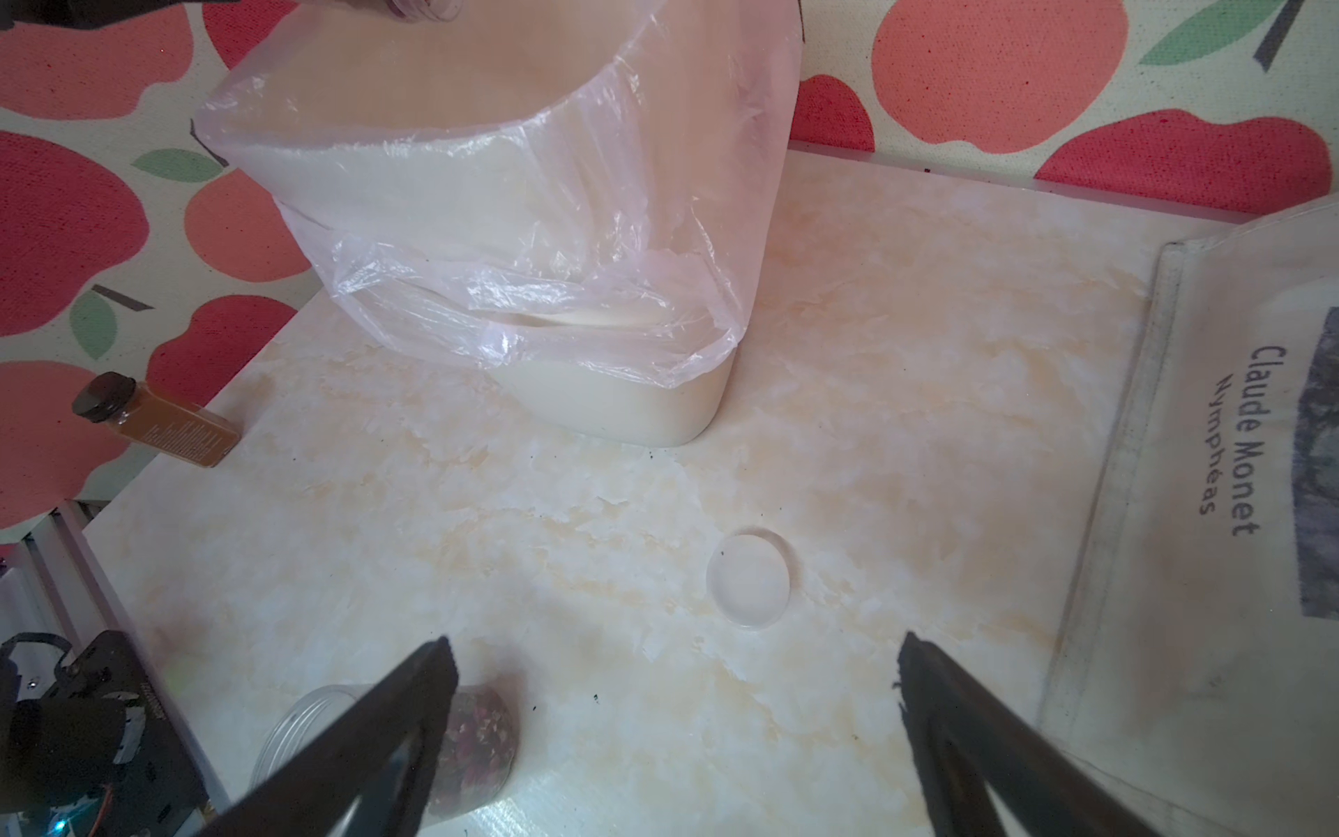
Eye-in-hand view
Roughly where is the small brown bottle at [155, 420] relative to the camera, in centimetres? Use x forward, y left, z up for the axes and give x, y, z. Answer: (44.1, 48.8, -1.5)
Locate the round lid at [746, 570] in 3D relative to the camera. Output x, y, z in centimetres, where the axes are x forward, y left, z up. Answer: (32.3, -5.1, -10.7)
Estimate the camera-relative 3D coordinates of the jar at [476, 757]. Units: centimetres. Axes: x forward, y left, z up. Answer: (27.1, 11.4, -19.1)
